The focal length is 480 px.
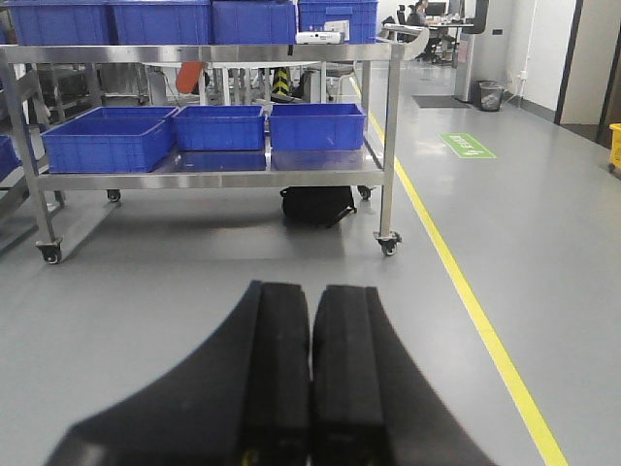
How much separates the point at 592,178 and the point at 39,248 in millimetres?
3029

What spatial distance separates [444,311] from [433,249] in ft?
1.542

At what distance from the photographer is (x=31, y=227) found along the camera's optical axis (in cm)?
237.2

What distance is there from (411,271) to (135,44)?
139.2cm

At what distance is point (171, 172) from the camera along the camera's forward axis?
1962 mm

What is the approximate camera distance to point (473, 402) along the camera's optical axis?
129.6 centimetres

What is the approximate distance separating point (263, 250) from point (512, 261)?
3.456 ft

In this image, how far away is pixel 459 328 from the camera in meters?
1.588

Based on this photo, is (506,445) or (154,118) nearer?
(506,445)

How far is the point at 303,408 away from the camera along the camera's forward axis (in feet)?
0.254

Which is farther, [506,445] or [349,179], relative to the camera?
[349,179]

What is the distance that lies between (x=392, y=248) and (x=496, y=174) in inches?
54.42

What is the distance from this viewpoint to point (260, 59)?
1.785 m

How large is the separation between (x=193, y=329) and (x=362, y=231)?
98.2cm

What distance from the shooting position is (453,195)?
2705 mm

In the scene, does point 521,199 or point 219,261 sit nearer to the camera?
point 219,261

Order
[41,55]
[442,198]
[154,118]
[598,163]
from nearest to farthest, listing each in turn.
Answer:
1. [41,55]
2. [154,118]
3. [442,198]
4. [598,163]

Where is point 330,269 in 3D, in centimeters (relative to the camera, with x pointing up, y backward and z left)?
(-23.6, -194.5, -12.1)

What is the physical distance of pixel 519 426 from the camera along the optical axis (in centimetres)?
122.2

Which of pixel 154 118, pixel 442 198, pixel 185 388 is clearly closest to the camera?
pixel 185 388

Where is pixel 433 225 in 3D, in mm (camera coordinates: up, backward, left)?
(-70, -2340, -646)

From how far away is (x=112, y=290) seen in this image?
1834mm

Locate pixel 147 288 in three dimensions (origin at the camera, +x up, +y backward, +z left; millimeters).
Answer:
(-298, -1844, 586)
